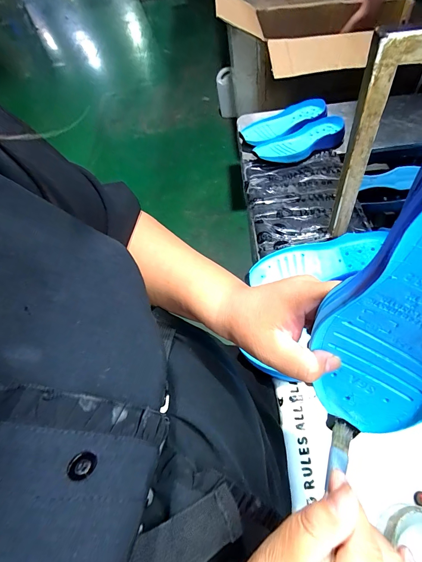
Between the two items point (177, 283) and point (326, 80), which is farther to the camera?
point (326, 80)

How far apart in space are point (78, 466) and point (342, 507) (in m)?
0.129

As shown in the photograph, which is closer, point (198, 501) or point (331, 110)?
point (198, 501)

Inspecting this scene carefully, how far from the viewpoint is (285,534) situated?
141mm

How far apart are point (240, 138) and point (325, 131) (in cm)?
21.9

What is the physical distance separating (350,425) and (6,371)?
23.2 cm

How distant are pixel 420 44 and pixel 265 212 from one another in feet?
1.202

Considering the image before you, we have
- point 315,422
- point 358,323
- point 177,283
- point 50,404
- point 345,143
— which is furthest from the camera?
point 345,143

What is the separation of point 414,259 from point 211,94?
8.311 ft

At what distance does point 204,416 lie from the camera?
239 millimetres

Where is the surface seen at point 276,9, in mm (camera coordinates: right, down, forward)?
(296, -1116, 1225)

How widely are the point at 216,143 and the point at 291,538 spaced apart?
219.3 centimetres

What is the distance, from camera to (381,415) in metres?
0.196

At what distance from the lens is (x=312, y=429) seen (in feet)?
1.205

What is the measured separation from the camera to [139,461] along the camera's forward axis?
6.22 inches

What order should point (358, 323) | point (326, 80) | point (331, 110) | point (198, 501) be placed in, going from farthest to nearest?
1. point (326, 80)
2. point (331, 110)
3. point (198, 501)
4. point (358, 323)

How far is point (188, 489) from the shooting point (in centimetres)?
19.4

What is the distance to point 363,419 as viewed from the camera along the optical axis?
0.683 ft

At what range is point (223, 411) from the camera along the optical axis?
0.257m

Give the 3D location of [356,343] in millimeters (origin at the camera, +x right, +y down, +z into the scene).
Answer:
(101, 43, 179)

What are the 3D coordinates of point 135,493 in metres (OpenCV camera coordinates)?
(-0.036, 0.111, 0.153)

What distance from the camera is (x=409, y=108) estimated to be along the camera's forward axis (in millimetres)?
747

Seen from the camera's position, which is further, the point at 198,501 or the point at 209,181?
the point at 209,181
